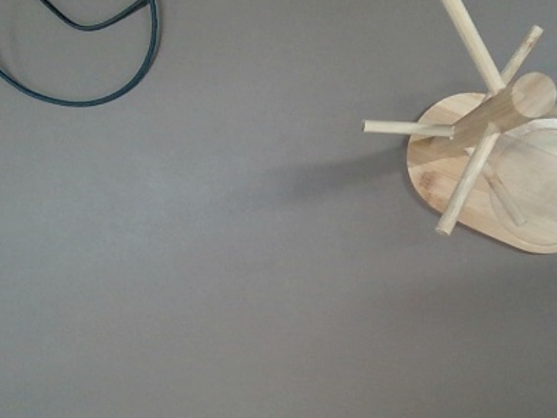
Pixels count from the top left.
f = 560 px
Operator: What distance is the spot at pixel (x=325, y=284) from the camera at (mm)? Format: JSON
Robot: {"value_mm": 590}
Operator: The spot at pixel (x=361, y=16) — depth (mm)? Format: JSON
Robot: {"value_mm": 583}
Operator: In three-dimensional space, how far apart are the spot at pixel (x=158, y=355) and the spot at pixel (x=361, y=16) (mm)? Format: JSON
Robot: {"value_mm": 422}
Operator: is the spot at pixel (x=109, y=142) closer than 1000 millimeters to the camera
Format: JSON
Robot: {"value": true}
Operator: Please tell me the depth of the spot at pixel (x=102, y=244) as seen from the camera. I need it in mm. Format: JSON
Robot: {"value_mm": 617}
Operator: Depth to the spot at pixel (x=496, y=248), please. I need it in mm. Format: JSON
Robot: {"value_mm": 569}
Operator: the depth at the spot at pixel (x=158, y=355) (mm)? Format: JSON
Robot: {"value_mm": 612}
